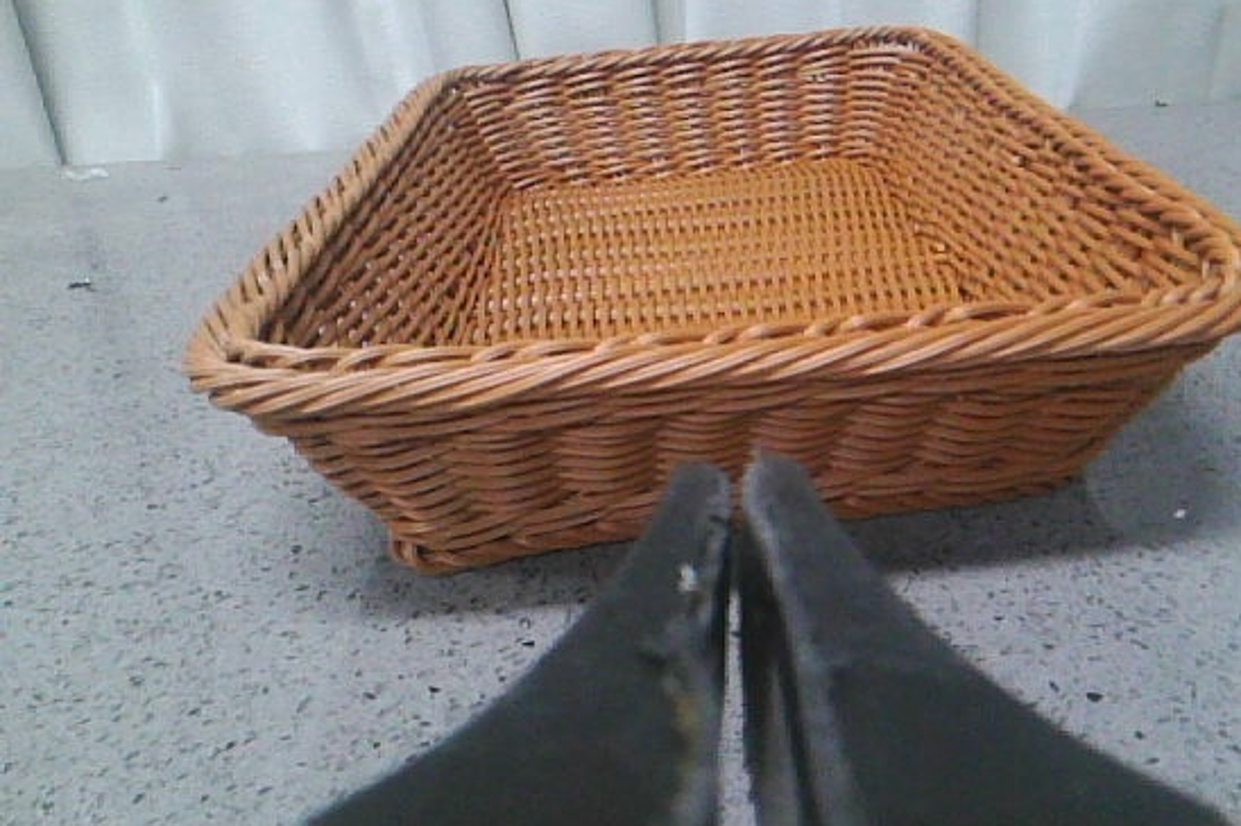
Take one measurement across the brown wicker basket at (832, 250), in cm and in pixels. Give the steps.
True size ≈ 23.8 cm
Opposite edges: (189, 353), (1227, 219)
Size in the image = √((1227 − 189)² + (353 − 219)²) = 1047 px
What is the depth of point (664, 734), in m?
0.063
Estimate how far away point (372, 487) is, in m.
0.250
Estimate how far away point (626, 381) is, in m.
0.220
